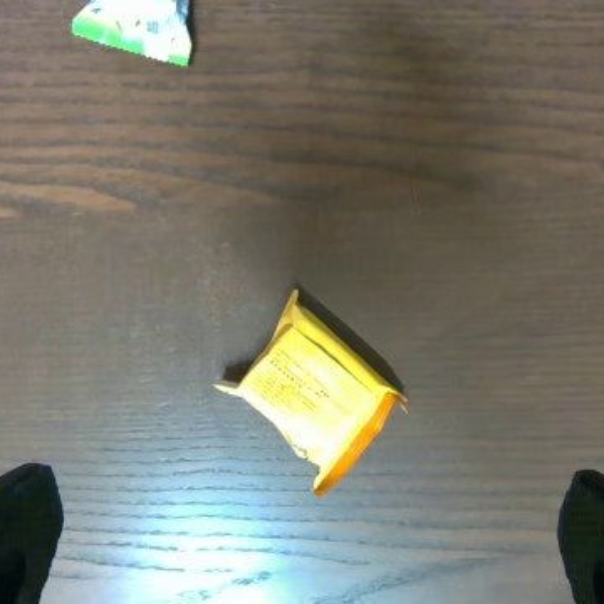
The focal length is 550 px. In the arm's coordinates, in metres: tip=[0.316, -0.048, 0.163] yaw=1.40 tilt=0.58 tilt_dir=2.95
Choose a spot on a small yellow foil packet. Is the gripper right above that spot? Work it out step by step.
Small yellow foil packet: at (311, 385)
Going straight down, the gripper lands at: (299, 419)
Error right in the picture ≈ 0.006 m
Error up in the picture ≈ 0.015 m
Picture right, in the arm's axes = (cos(yaw), sin(yaw)) = (cos(1.40), sin(1.40)) = (0.170, 0.985)
Picture up, in the arm's axes = (-sin(yaw), cos(yaw)) = (-0.985, 0.170)
Move = error right × picture right + error up × picture up = 0.006 × (0.170, 0.985) + 0.015 × (-0.985, 0.170) = (-0.014, 0.008) m
Target = tip + move = (0.316, -0.048) + (-0.014, 0.008) = (0.302, -0.040) m
Distance to move = √((-0.014)² + 0.008²) = 0.016 m
Lined up (within 0.02 m)? 0.016 < 0.02, so yes
